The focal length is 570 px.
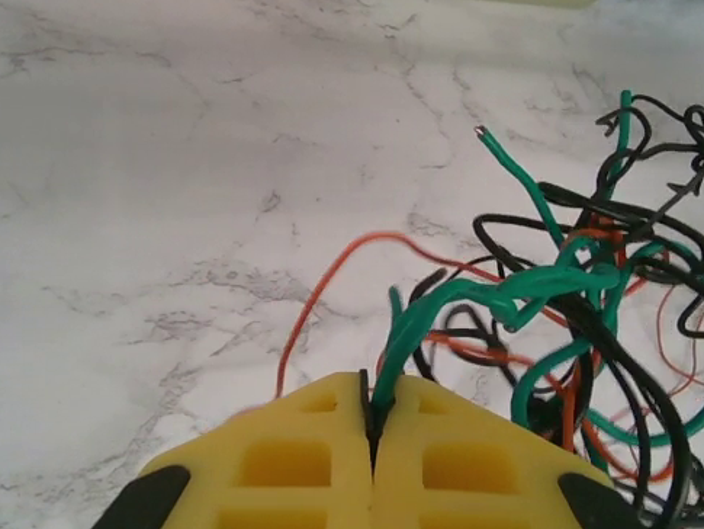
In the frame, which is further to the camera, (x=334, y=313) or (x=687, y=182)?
(x=687, y=182)

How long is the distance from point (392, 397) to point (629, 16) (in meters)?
0.450

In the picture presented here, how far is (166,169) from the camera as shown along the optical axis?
0.954 ft

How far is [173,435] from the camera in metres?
0.277

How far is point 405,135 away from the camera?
13.41 inches

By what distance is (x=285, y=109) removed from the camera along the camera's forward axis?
317 millimetres

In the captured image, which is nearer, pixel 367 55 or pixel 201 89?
pixel 201 89

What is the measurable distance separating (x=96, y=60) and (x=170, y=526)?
0.286m

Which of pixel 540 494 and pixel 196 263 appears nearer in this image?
pixel 540 494

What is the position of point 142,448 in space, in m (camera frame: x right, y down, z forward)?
(-0.098, 0.086, 0.272)

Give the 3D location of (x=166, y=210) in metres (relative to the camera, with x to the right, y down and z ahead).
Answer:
(-0.094, -0.028, 0.288)

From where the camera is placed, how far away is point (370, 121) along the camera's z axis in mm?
334

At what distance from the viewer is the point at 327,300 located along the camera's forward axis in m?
0.311

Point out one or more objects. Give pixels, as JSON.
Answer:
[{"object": "green cable", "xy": [545, 281]}]

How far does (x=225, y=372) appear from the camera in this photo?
289 millimetres

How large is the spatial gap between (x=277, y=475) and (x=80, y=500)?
230 mm

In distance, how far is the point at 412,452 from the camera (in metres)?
0.070

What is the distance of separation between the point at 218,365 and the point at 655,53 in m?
0.398
